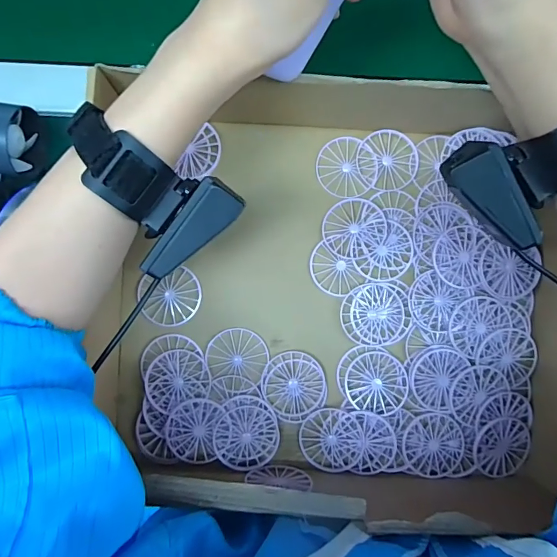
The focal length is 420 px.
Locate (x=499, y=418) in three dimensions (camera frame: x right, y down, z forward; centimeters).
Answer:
(17.6, 11.1, 33.8)

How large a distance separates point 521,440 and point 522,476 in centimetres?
2.9

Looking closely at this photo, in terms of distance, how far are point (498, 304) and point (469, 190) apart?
0.134m

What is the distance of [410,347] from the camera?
346mm

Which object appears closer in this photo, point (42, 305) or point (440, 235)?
point (42, 305)

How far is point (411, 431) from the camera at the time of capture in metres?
0.341

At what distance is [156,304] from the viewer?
34.2 centimetres

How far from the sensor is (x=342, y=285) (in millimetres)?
349

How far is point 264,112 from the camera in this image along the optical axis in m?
0.360

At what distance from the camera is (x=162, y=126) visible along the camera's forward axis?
0.221 meters

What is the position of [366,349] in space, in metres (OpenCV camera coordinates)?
(0.072, 0.058, 0.346)

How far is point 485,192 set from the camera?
0.246 metres

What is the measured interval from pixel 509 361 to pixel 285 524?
21.5cm

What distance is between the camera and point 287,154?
1.244 ft

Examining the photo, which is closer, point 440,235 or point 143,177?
point 143,177

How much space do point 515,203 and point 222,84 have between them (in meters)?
0.178

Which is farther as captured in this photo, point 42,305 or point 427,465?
point 427,465

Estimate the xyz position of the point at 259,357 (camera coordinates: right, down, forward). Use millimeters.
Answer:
(-15, 64, 343)

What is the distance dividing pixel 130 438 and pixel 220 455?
0.240ft

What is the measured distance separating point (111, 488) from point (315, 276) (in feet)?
0.692

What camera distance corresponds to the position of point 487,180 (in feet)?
0.794
